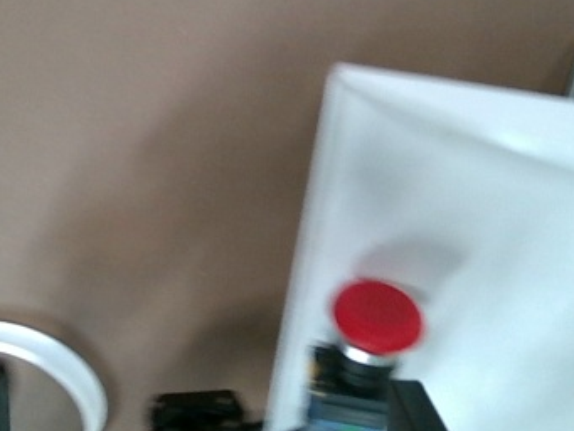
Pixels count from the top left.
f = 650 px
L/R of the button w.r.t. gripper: Right
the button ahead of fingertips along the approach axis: 9 centimetres
